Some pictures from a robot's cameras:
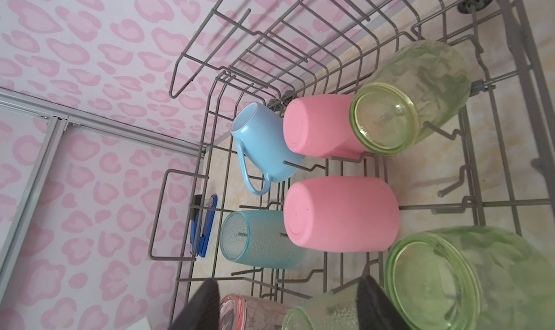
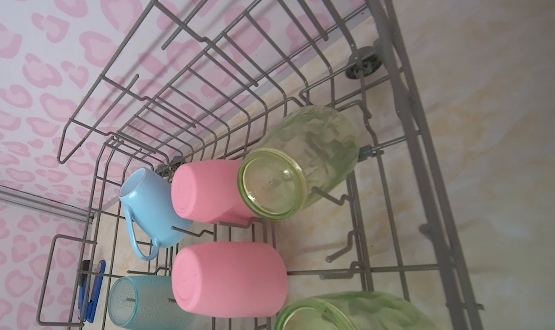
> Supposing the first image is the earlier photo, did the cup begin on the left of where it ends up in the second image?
No
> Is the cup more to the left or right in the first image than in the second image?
Right
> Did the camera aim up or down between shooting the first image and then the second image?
Up
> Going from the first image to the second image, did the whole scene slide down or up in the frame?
Down
